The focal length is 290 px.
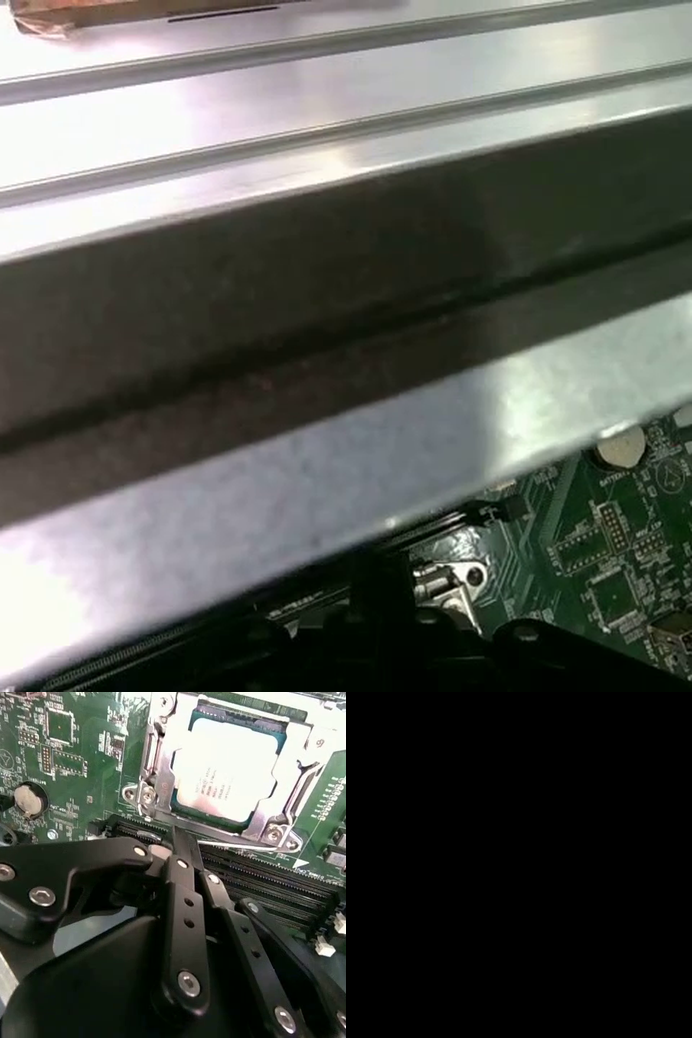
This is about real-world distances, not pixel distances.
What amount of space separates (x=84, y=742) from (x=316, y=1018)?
159mm

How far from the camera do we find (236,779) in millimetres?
137

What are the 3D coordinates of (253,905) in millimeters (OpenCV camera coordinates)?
(33, 17, 121)

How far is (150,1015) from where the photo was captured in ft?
0.197

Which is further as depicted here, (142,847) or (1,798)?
(1,798)

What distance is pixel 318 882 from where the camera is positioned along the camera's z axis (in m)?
0.163

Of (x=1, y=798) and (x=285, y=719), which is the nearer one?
(x=285, y=719)

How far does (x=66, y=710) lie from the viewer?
0.146 metres

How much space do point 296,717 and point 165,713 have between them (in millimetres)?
57

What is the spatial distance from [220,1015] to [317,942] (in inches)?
4.98

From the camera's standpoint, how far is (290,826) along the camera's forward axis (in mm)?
146

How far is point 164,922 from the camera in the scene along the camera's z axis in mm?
81

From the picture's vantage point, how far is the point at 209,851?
0.560ft

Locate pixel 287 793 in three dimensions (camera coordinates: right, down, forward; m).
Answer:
(0.054, -0.034, 0.137)

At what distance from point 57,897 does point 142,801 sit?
0.098m

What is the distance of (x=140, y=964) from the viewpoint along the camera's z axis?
7.0 centimetres

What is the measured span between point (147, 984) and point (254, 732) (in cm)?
11.1

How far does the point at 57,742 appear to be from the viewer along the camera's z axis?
15.7 cm

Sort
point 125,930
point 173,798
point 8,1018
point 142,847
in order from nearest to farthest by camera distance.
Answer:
point 8,1018 → point 125,930 → point 142,847 → point 173,798

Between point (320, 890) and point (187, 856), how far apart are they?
3.31 inches

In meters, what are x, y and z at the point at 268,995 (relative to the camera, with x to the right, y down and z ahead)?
(0.023, 0.032, 0.070)

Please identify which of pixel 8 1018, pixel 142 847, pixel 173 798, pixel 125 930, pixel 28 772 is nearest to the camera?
pixel 8 1018
